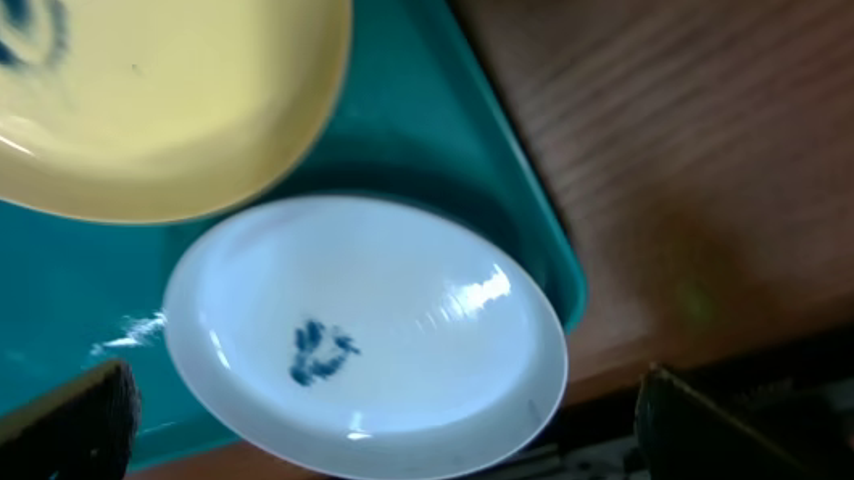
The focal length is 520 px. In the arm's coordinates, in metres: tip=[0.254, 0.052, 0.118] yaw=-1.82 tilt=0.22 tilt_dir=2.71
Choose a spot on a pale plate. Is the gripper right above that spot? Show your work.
Pale plate: at (363, 331)
Spot straight below the gripper: (401, 91)
Gap right in the picture ≈ -0.016 m
Gap up in the picture ≈ -0.125 m
Picture right, in the arm's axes = (cos(yaw), sin(yaw)) = (cos(-1.82), sin(-1.82)) = (-0.247, -0.969)
Picture up, in the arm's axes = (-sin(yaw), cos(yaw)) = (0.969, -0.247)
Move = gap right · picture right + gap up · picture up = -0.016 · (-0.247, -0.969) + (-0.125) · (0.969, -0.247) = (-0.117, 0.046) m
New position = tip + move = (0.254, 0.052) + (-0.117, 0.046) = (0.137, 0.098) m
Distance to move = √((-0.117)² + 0.046²) = 0.126 m
Lined up (within 0.02 m)? 0.126 ≥ 0.02, so no
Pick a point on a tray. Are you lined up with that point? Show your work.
Tray: at (20, 290)
Spot straight below the gripper: (401, 91)
Gap right in the picture ≈ -0.195 m
Gap up in the picture ≈ -0.116 m
Picture right, in the arm's axes = (cos(yaw), sin(yaw)) = (cos(-1.82), sin(-1.82)) = (-0.247, -0.969)
Picture up, in the arm's axes = (-sin(yaw), cos(yaw)) = (0.969, -0.247)
Move = gap right · picture right + gap up · picture up = -0.195 · (-0.247, -0.969) + (-0.116) · (0.969, -0.247) = (-0.064, 0.218) m
New position = tip + move = (0.254, 0.052) + (-0.064, 0.218) = (0.190, 0.270) m
Distance to move = √((-0.064)² + 0.218²) = 0.227 m
Lined up (within 0.02 m)? 0.227 ≥ 0.02, so no
